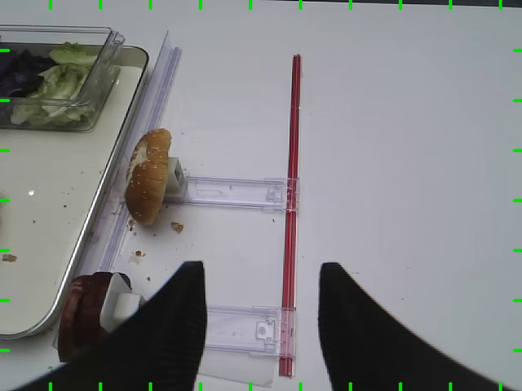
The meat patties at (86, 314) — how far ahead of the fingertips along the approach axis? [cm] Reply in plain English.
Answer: It's 13.0 centimeters.
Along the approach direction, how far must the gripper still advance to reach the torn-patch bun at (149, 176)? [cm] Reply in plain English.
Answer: About 21.4 centimeters.
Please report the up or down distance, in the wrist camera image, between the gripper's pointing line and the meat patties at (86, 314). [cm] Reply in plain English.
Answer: Looks like 11.4 centimeters down.
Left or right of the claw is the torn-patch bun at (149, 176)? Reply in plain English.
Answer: For the torn-patch bun at (149, 176), it's left.
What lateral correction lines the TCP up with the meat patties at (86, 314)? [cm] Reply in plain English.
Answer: Approximately 12.3 centimeters to the left.
